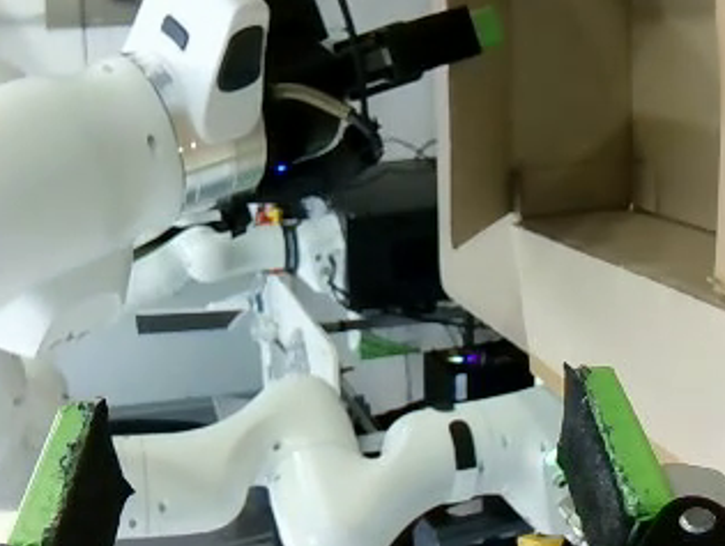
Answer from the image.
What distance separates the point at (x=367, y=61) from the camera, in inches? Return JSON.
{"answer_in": 16.9}
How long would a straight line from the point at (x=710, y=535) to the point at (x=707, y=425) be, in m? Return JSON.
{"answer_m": 0.339}
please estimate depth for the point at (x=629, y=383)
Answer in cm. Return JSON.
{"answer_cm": 47.9}
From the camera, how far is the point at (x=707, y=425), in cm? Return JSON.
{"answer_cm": 40.6}
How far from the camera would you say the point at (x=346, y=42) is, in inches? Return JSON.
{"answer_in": 16.9}
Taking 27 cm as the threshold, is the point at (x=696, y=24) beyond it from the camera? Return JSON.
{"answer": true}
